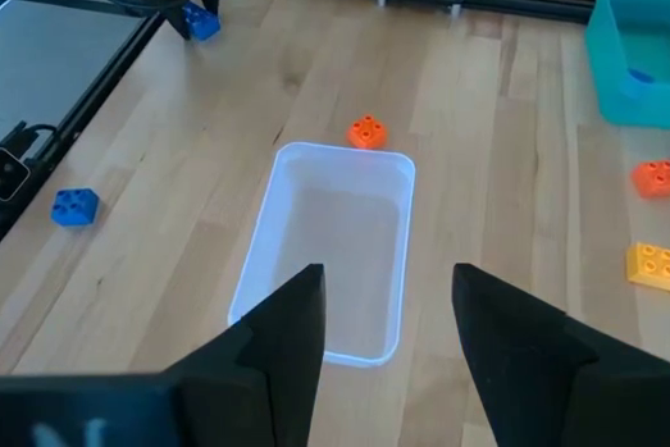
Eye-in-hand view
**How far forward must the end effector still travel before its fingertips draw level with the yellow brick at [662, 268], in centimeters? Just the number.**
23.5

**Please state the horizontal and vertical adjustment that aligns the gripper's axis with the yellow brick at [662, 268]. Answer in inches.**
right: 10.4 / down: 4.6

